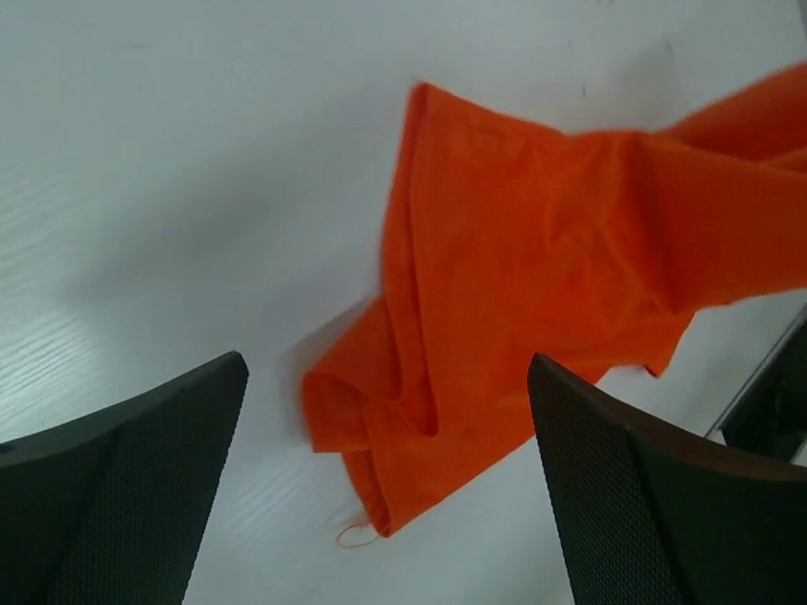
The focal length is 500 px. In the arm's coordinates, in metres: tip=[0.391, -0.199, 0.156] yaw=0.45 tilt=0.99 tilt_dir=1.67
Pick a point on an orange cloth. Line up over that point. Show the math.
Orange cloth: at (578, 248)
Where the gripper would land: (275, 340)
Gap right in the image ≈ 0.216 m
Gap up in the image ≈ 0.065 m
Image right, in the arm's axes = (cos(yaw), sin(yaw)) = (cos(0.45), sin(0.45)) = (0.900, 0.435)
Image up, in the arm's axes = (-sin(yaw), cos(yaw)) = (-0.435, 0.900)
Move = gap right · image right + gap up · image up = 0.216 · (0.900, 0.435) + 0.065 · (-0.435, 0.900) = (0.166, 0.152) m
Goal = tip + move = (0.391, -0.199) + (0.166, 0.152) = (0.557, -0.047) m
Distance to move = √(0.166² + 0.152²) = 0.225 m
Lined up already (within 0.02 m)? 0.225 ≥ 0.02, so no
